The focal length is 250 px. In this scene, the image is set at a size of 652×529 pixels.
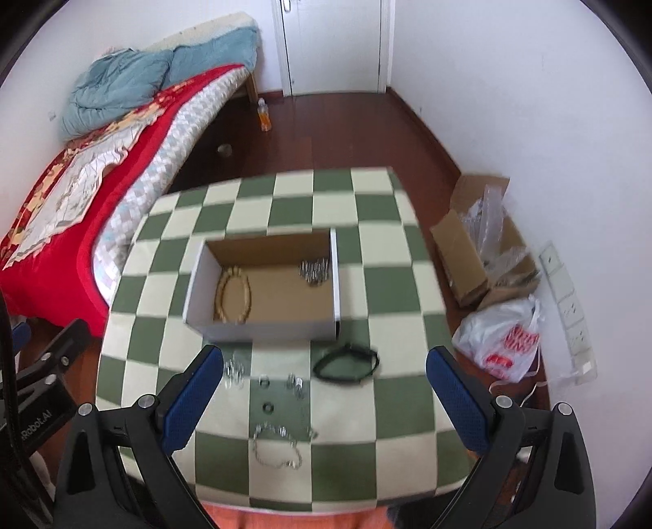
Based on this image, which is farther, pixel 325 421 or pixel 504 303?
pixel 504 303

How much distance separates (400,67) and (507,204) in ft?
5.101

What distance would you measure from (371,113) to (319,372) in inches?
73.81

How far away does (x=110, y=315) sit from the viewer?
1.095 feet

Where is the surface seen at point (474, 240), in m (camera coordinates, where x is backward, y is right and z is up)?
(-0.801, 0.551, 0.134)

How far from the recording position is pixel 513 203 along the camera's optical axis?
716 mm

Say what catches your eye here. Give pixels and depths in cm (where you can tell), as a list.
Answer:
- white plastic bag (505, 338): 55.4 cm
- black band (346, 363)
- wooden bead bracelet (232, 295)
- silver chain bracelet (277, 446)
- green-and-cream checkered table (383, 285): 34.8 cm
- open cardboard box (261, 326): 26.1 cm

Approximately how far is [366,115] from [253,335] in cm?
179.5

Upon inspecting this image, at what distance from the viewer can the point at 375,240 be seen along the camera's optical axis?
38.8 centimetres

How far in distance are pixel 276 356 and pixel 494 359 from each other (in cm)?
63.8

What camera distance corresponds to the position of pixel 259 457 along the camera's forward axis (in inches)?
9.34

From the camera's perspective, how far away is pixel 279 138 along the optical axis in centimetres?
138.6

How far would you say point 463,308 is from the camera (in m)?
0.784

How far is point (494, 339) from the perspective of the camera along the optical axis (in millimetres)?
586

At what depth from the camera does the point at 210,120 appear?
2.776 feet

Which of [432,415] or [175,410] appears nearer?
[175,410]

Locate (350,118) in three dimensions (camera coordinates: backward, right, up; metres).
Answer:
(-1.508, 0.185, 1.112)

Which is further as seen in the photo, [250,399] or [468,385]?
[250,399]
